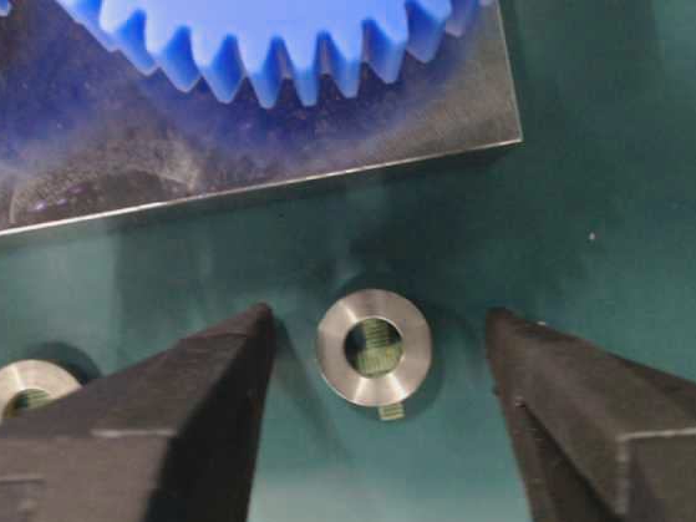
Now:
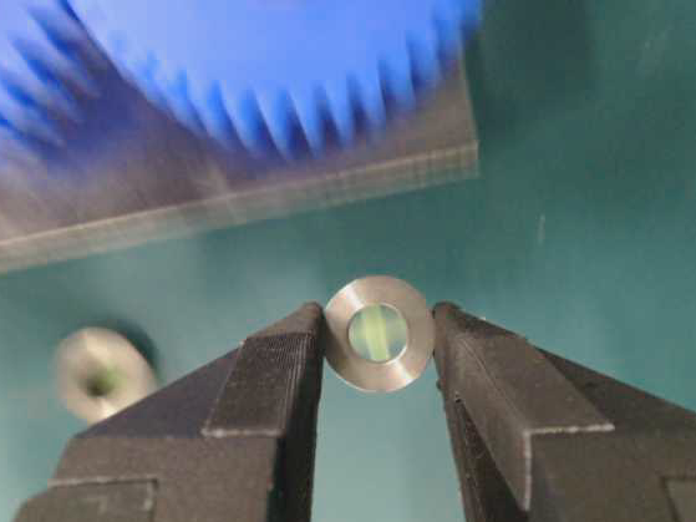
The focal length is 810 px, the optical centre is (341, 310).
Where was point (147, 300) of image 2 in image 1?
[101, 329]
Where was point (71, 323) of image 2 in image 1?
[5, 356]
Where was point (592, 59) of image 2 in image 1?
[657, 41]
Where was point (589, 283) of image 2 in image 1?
[651, 316]
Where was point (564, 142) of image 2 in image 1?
[622, 143]
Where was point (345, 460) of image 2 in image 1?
out of view
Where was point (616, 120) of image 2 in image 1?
[686, 117]
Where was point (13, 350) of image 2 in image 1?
out of view
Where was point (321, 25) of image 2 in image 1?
out of view
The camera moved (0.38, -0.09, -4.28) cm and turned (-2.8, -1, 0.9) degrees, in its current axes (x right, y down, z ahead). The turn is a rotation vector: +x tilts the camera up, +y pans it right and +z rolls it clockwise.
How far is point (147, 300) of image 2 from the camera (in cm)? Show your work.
Same point in image 1: (101, 329)
Lens distortion: small
Corrected for the turn = (101, 329) rotated by (2.8, 1, -0.9) degrees = (116, 293)
Shift in x = 116 − 147 = -31 px
Pixels from centre = 116 − 341 = -225 px
Depth = (focal length × move right − pixels from centre × move ahead) / shift = (810 × 0.38 − (-225) × (-4.28)) / (-31) = (307.8 − 963) / (-31) = -655.2 / (-31) = 21.1 cm
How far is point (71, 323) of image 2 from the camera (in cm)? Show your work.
Same point in image 1: (5, 356)
Lens distortion: small
Corrected for the turn = (5, 356) rotated by (2.8, 1, -0.9) degrees = (22, 321)
Shift in x = 22 − 71 = -49 px
Pixels from centre = 22 − 341 = -319 px
Depth = (focal length × move right − pixels from centre × move ahead) / shift = (810 × 0.38 − (-319) × (-4.28)) / (-49) = (307.8 − 1365.32) / (-49) = -1057.52 / (-49) = 21.6 cm
